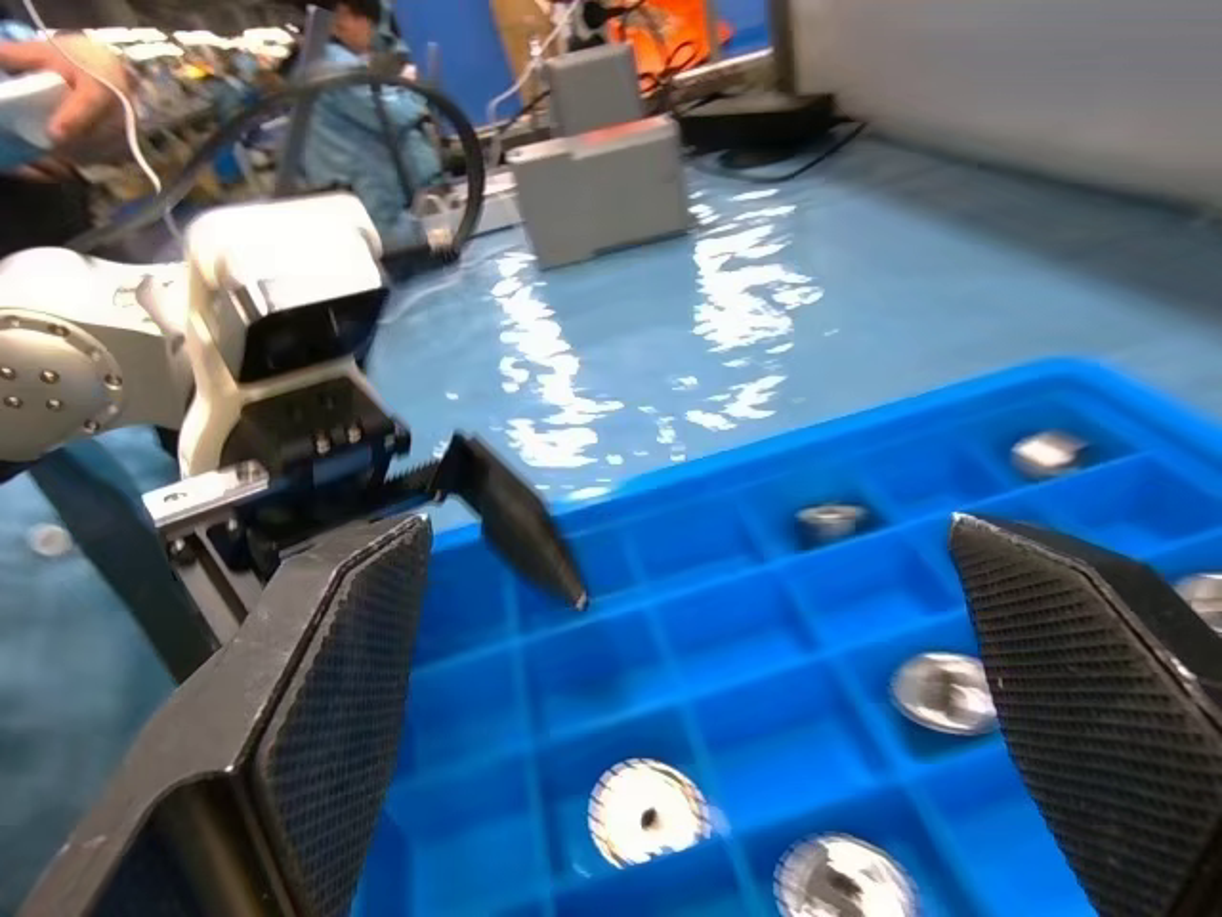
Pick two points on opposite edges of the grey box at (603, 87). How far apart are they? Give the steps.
True span ≈ 10.4 cm
Opposite edges: (550, 98), (636, 81)
Span in the image = √((636 - 550)² + (98 - 81)²) = 88 px
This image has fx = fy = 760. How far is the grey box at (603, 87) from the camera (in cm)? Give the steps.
Distance from the camera = focal length × true span / span in the image = 760 × 10.4 / 88 = 89.8 cm
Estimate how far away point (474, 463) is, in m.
0.245
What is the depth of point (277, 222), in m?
0.195
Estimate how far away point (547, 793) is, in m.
0.254
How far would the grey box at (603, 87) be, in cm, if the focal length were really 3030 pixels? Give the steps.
Distance from the camera = focal length × true span / span in the image = 3030 × 10.4 / 88 = 358.1 cm
